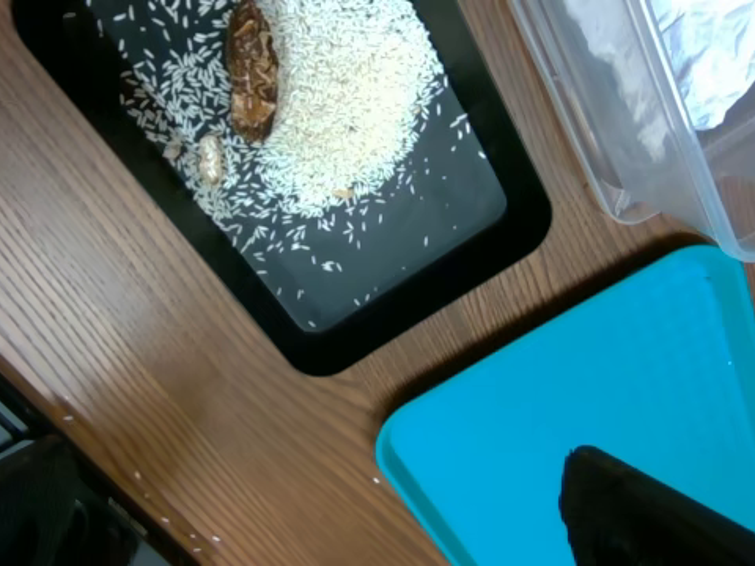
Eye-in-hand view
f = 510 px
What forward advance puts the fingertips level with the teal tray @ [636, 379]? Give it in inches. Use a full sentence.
In the gripper's forward direction, the gap from the tips to the teal tray @ [636, 379] measures 10.4 in.
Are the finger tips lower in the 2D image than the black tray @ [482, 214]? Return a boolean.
True.
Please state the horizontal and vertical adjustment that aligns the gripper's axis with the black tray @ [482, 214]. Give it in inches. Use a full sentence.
In the gripper frame, pointing the fingers straight at the black tray @ [482, 214] calls for a shift of 4.2 in to the right and 1.4 in down.
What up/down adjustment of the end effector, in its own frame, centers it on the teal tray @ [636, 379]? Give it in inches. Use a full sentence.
The TCP, moving up or down in the gripper's frame to center on the teal tray @ [636, 379], needs to go 7.0 in down.
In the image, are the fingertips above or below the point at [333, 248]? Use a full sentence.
The fingertips appear below the point at [333, 248] in the image.
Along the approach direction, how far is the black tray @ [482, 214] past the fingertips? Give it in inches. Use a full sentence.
The forward offset of the black tray @ [482, 214] from the gripper's fingertips along the gripper's pointing direction is 10.0 in.
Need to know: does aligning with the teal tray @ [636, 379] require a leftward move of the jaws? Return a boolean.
False
